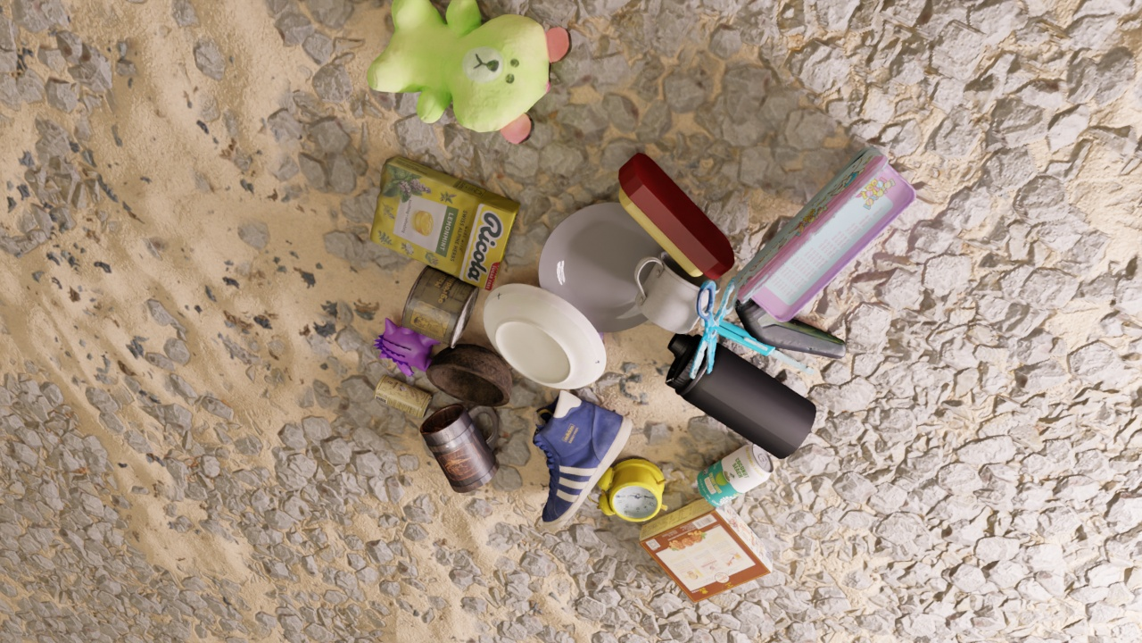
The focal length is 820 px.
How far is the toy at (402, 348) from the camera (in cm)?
115.3
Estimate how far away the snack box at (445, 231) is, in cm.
104.7
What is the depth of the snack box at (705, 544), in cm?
123.0
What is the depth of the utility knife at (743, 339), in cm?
105.2
